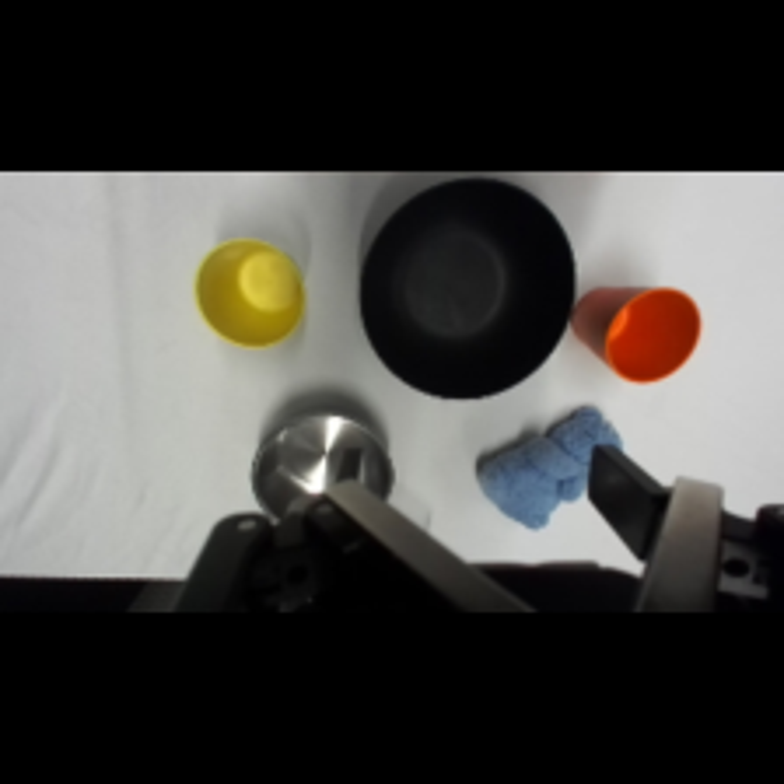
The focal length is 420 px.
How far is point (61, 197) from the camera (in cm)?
34.5
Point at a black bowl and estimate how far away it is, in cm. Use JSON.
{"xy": [470, 288], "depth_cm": 39.4}
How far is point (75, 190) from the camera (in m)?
0.344
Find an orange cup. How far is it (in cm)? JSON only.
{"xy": [645, 337], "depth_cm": 39.3}
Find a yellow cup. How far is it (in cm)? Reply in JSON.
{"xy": [250, 292], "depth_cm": 38.0}
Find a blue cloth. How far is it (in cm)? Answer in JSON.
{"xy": [533, 481], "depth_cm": 42.2}
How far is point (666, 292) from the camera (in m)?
0.339
